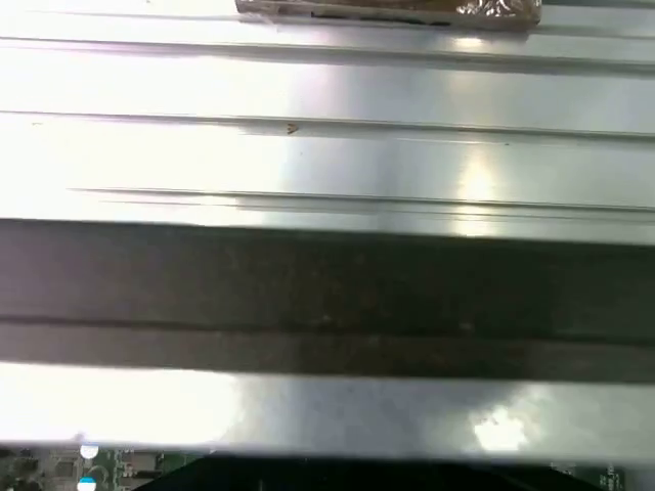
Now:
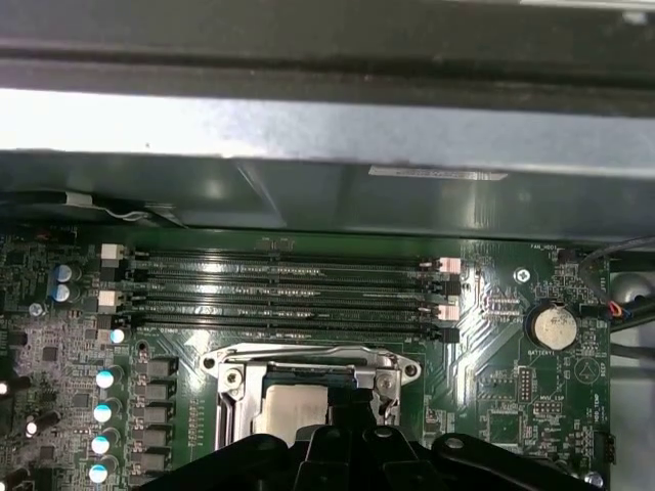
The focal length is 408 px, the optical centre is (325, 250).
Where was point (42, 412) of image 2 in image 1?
[22, 483]
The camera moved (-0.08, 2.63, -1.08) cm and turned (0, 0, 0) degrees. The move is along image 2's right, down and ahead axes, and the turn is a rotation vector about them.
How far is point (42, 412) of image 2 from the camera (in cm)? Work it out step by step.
Same point in image 1: (22, 483)
Lens distortion: small
With the camera's turn undone = (22, 483) rotated by (0, 0, 0) degrees = (22, 483)
Parallax in y = 483 - 412 = 71 px
Pixels from centre = 483 - 250 = 233 px
Depth = (focal length · move down - pixels from centre · move ahead) / parallax = (408 · 2.63 - 233 · (-1.08)) / 71 = (1073.04 - (-251.64)) / 71 = 1324.68 / 71 = 18.7 cm
